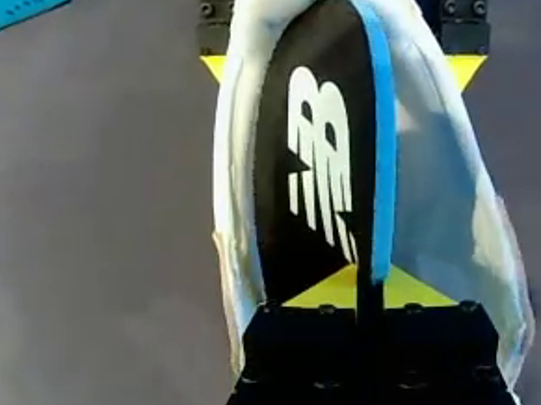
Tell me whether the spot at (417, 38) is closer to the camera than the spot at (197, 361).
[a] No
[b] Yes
b
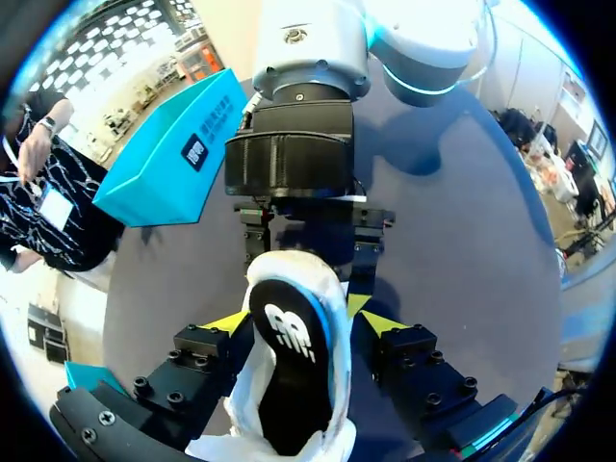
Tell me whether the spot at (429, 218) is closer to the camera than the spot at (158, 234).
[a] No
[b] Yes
b
